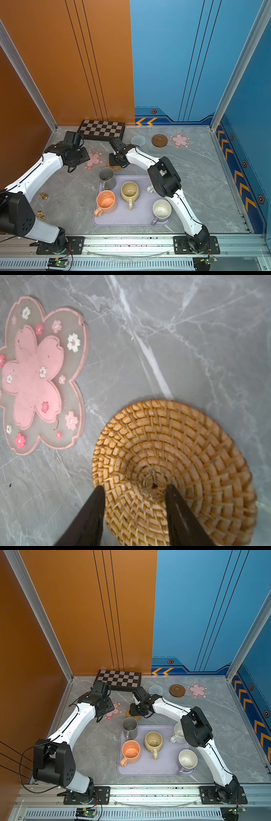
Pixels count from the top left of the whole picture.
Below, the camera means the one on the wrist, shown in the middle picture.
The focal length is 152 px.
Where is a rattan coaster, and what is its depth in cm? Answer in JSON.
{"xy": [193, 444], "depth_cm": 9.2}
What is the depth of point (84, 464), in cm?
13.4
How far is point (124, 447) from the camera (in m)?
0.112
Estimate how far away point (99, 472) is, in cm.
12.1
